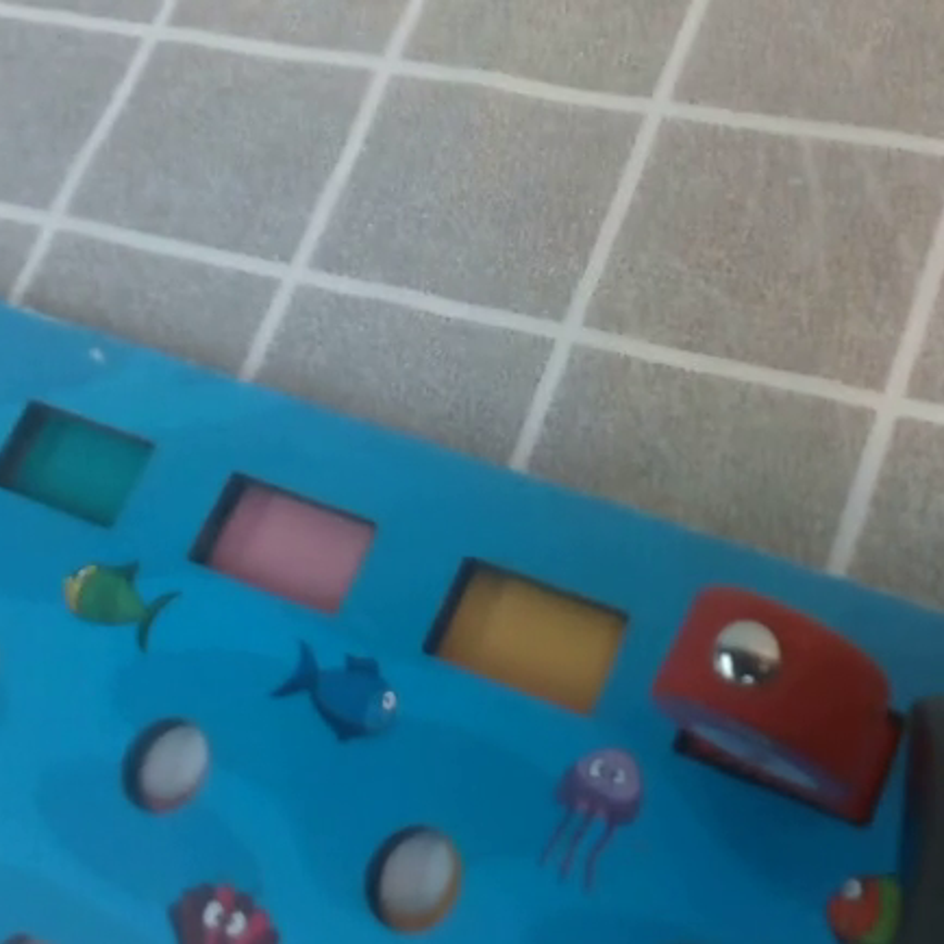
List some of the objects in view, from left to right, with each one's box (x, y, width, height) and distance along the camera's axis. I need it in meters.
1. pink wooden block: [209, 485, 163, 126], 0.180 m
2. red wooden block: [655, 587, 248, 237], 0.130 m

